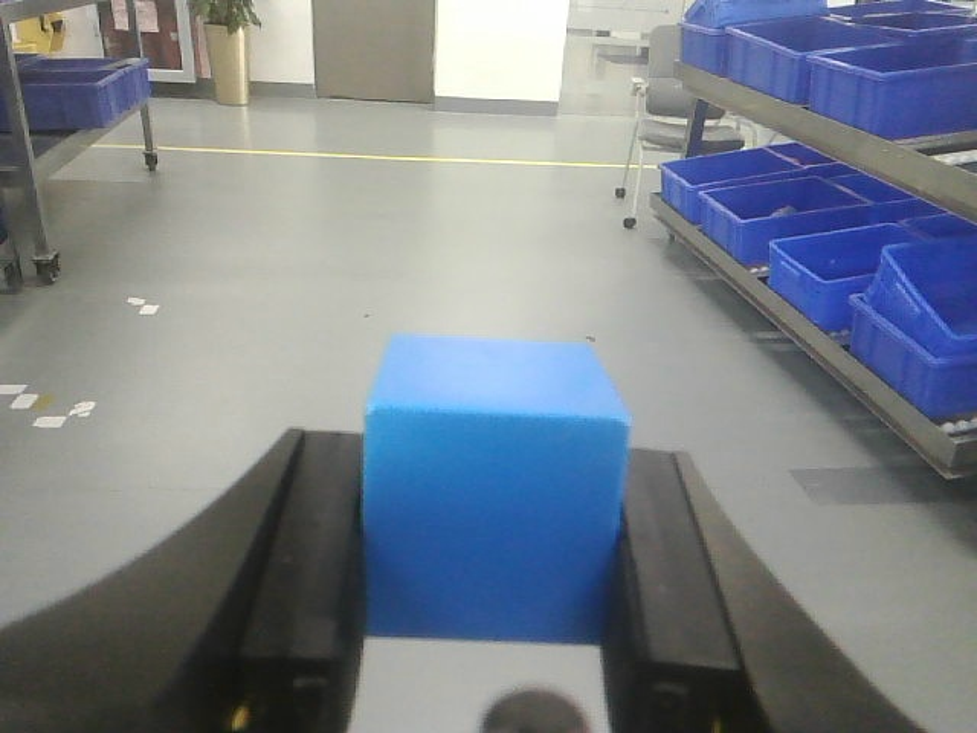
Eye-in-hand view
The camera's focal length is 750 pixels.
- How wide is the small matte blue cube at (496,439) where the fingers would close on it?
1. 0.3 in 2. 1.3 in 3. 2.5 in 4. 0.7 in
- 2. 1.3 in
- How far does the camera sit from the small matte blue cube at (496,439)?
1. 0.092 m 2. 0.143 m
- 1. 0.092 m
